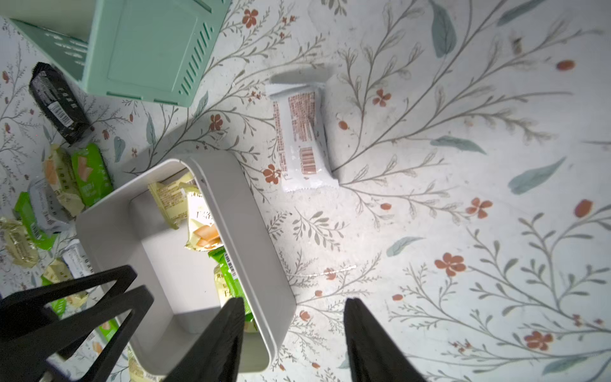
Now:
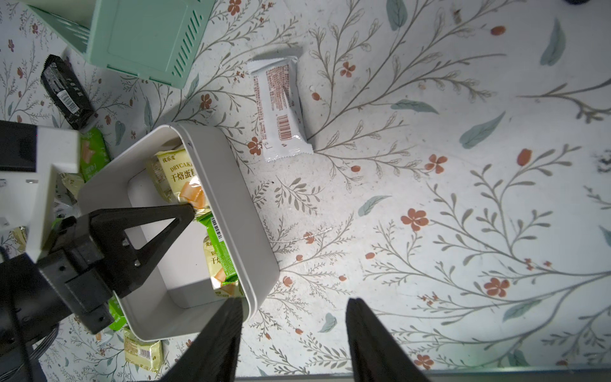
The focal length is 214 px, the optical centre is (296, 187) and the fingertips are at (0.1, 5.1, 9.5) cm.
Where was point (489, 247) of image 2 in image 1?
[534, 300]
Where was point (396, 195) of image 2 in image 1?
[431, 237]
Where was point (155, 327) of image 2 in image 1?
[162, 357]
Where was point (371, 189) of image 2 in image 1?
[403, 229]
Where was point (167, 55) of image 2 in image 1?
[174, 74]
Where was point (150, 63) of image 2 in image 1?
[155, 84]
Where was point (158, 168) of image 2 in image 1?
[164, 194]
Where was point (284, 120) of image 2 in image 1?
[308, 152]
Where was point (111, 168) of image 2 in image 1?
[114, 197]
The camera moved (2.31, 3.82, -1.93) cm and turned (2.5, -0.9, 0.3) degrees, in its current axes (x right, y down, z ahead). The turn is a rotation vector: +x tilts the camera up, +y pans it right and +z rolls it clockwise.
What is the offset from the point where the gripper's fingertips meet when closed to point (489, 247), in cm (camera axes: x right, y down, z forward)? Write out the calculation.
Same point in image 1: (534, 300)
Lens distortion: small
Corrected for the turn = (534, 300) rotated by (-2.5, 0.9, -0.3) degrees = (548, 313)
Parallax in y = 313 - 247 = 66 px
Pixels from centre = 313 - 187 = 126 px
Depth = (focal length · move down - pixels from centre · move ahead) / parallax = (214 · 3.82 - 126 · (-1.93)) / 66 = (817.48 - (-243.18)) / 66 = 1060.66 / 66 = 16.1 cm
Right of the camera ≈ 14.6 cm
Down from the camera ≈ 4.3 cm
Offset = (right, down, depth) - fingertips = (14.6, 4.3, 16.1) - (0.1, 5.1, 9.5) = (14.5, -0.8, 6.6) cm
Between the fingers? no
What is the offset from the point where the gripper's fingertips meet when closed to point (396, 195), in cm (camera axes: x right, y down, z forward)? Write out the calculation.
Same point in image 1: (431, 237)
Lens distortion: small
Corrected for the turn = (431, 237) rotated by (-2.5, 0.9, -0.3) degrees = (438, 247)
Parallax in y = 247 - 195 = 52 px
Pixels from centre = 247 - 187 = 60 px
Depth = (focal length · move down - pixels from centre · move ahead) / parallax = (214 · 3.82 - 60 · (-1.93)) / 52 = (817.48 - (-115.8)) / 52 = 933.28 / 52 = 17.9 cm
Right of the camera ≈ 8.5 cm
Down from the camera ≈ 0.6 cm
Offset = (right, down, depth) - fingertips = (8.5, 0.6, 17.9) - (0.1, 5.1, 9.5) = (8.4, -4.5, 8.4) cm
Between the fingers? no
